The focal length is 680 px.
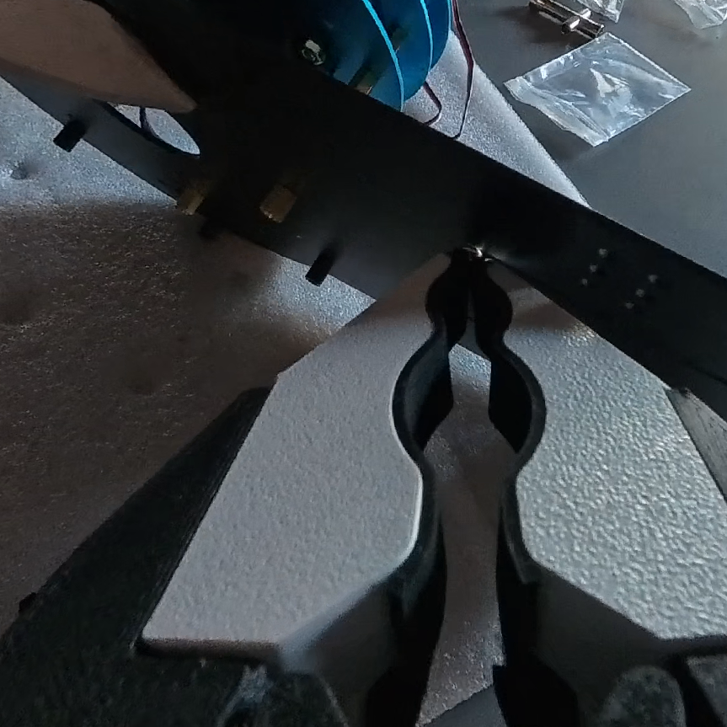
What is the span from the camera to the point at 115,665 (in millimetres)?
70

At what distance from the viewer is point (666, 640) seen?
6.2cm

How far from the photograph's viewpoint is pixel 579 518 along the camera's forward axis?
0.244 ft

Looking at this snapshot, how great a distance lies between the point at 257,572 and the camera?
7.5 cm

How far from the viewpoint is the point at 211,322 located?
0.810 feet
